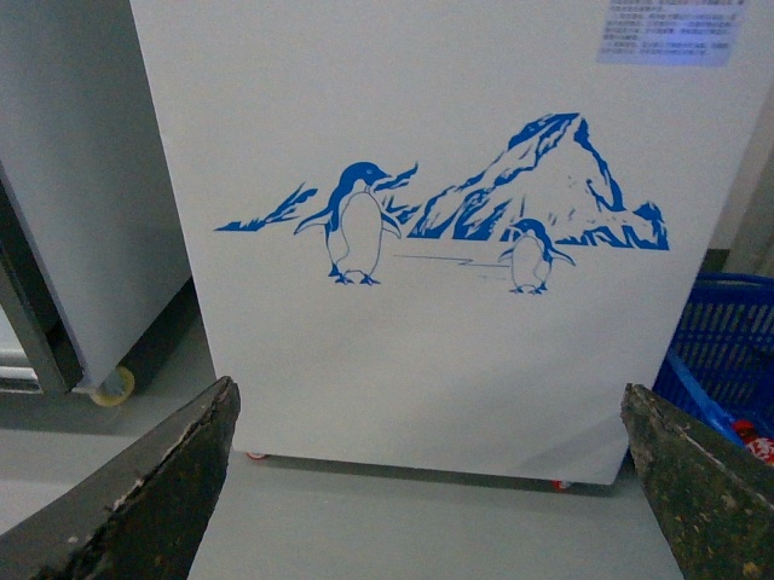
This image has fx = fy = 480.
Compute the distance along the gripper's forward axis from the finger tips to the fridge at pixel (x=450, y=206). In mm, please. Leave out the unit. -> 329
To grab the fridge at pixel (x=450, y=206), do I steer left or right? -> right
